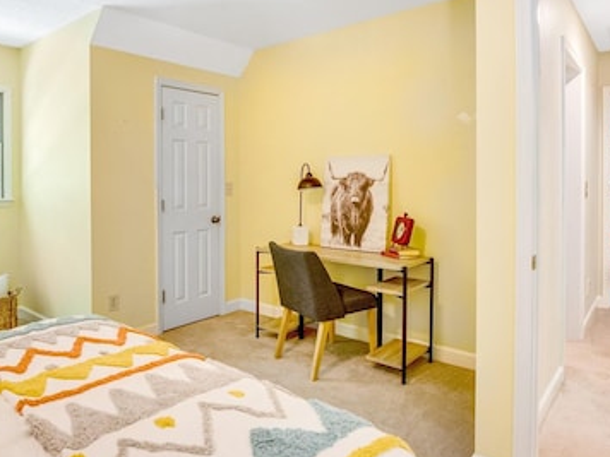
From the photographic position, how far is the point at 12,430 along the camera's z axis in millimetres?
1072

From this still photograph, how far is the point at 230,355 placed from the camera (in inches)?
130

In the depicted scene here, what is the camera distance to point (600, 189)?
4321mm

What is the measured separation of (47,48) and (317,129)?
2.31m

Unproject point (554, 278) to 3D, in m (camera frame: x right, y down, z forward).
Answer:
(1.40, 0.26, 2.72)

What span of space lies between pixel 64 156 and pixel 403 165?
8.47 ft

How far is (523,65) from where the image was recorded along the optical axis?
1752 mm

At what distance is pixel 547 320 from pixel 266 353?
5.82ft

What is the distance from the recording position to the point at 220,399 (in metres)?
1.23

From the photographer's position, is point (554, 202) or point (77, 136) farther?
point (77, 136)

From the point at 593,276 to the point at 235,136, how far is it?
347cm

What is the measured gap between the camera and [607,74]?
4373mm

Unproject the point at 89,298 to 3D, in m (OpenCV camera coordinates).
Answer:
(-1.55, 0.49, 3.21)

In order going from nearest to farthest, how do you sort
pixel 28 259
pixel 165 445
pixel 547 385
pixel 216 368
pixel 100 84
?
1. pixel 165 445
2. pixel 216 368
3. pixel 547 385
4. pixel 100 84
5. pixel 28 259

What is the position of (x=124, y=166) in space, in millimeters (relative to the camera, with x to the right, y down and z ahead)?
(-1391, -481, 3352)

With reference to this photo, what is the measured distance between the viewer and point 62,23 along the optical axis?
3.19 meters

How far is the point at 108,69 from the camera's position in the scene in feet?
10.4

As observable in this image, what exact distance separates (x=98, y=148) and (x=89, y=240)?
67 cm

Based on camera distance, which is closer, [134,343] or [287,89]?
[134,343]

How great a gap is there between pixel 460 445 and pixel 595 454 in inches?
23.0

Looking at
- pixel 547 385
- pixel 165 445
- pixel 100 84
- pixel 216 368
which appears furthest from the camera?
pixel 100 84

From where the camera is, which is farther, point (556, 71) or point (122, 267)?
point (122, 267)

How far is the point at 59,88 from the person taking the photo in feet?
11.1
